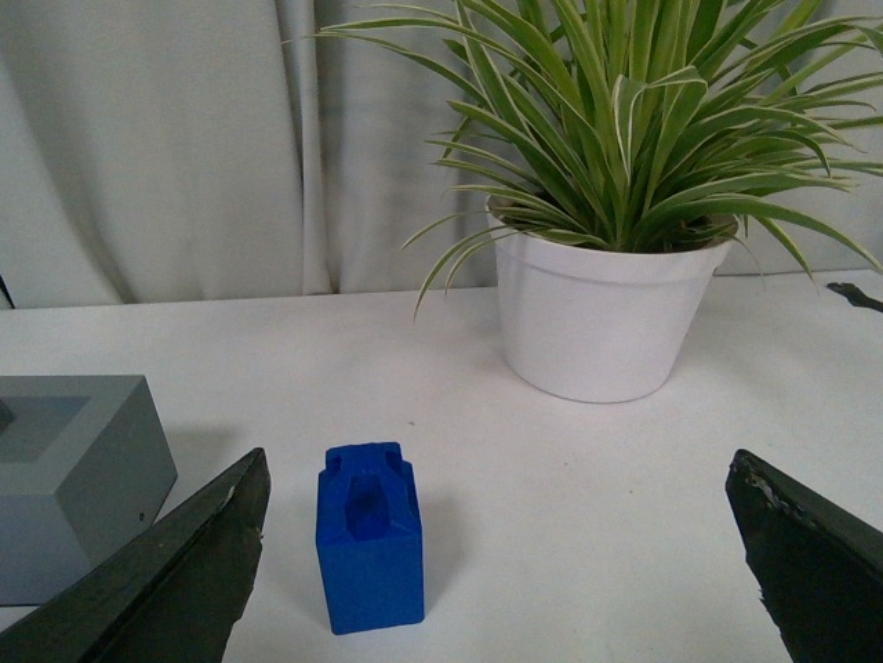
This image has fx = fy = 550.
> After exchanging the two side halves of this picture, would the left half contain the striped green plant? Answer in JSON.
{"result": "yes"}
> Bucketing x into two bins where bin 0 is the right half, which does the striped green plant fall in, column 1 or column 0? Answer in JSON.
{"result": "column 0"}
